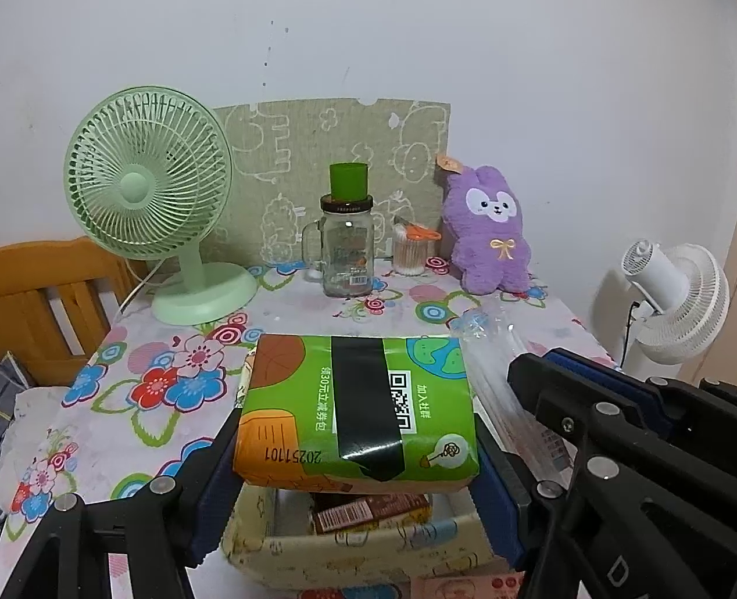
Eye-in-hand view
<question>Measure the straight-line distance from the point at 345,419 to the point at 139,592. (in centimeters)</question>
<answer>7.1cm</answer>
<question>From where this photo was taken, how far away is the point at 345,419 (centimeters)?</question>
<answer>9.7cm</answer>
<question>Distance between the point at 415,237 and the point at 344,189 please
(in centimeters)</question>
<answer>13.1cm</answer>
